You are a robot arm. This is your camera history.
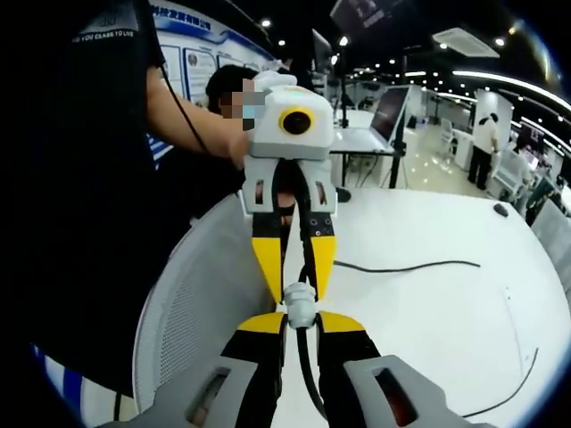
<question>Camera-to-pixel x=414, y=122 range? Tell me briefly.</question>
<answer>387.3 cm or so.</answer>
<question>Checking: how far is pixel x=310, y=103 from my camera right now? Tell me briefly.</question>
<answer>Depth: 12.7 cm.</answer>
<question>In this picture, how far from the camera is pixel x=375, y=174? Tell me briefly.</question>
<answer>The camera is 213.5 cm from pixel x=375, y=174.</answer>
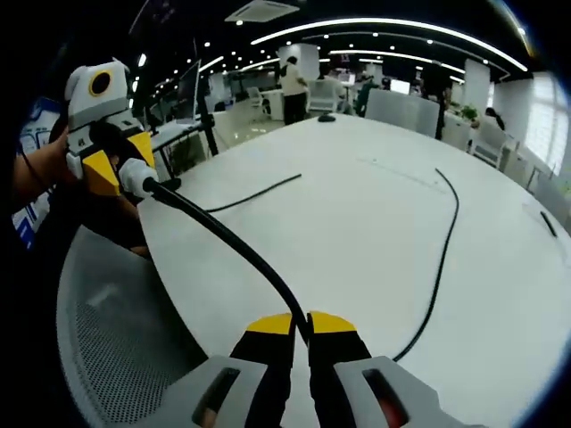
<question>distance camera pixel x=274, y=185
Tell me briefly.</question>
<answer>About 43.8 cm from the camera.</answer>
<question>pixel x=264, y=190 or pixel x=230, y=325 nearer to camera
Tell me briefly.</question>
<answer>Pixel x=230, y=325, it seems.</answer>
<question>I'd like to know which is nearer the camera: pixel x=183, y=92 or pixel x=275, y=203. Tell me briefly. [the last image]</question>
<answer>Pixel x=275, y=203 is nearer the lens.</answer>
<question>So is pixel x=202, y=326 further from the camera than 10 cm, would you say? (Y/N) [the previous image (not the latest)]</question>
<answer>Y</answer>
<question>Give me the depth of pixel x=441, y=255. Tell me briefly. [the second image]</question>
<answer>I'd estimate 25.1 cm.</answer>
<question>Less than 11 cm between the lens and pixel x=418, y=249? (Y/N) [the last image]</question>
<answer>N</answer>
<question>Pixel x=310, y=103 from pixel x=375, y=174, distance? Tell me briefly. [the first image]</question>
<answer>~229.5 cm</answer>
